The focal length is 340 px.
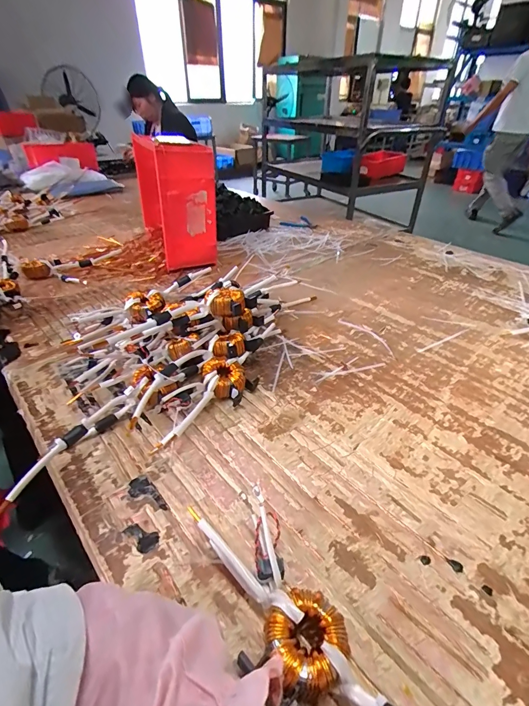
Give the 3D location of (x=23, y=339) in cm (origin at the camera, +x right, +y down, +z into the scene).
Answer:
(-47.2, -2.6, 67.2)

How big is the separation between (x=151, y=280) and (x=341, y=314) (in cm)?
49.5

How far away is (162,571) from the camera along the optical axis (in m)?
0.355

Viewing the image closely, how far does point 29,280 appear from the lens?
873 millimetres

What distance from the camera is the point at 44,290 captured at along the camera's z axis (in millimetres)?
847

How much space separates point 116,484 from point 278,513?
20.5 centimetres

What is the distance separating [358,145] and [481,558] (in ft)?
7.684

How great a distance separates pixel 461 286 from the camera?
0.856m

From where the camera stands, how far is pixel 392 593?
34.2 centimetres

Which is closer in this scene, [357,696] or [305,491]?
[357,696]

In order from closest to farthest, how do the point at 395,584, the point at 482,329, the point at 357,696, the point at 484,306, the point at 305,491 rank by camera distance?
1. the point at 357,696
2. the point at 395,584
3. the point at 305,491
4. the point at 482,329
5. the point at 484,306

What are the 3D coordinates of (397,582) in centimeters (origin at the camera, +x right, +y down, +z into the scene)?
(13.6, 23.4, 35.1)

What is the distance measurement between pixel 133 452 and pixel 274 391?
229mm

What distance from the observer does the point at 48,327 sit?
707mm

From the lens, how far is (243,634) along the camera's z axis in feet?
1.034

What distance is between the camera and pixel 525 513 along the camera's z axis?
0.408 metres

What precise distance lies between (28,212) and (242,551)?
55.74 inches

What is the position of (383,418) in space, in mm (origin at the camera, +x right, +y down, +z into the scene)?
(181, 100, 521)

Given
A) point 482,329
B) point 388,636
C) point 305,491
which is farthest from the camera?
point 482,329

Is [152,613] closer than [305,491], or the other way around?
[152,613]

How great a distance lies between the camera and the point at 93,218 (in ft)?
4.270

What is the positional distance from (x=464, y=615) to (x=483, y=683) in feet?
0.157

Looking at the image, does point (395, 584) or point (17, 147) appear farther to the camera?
point (17, 147)
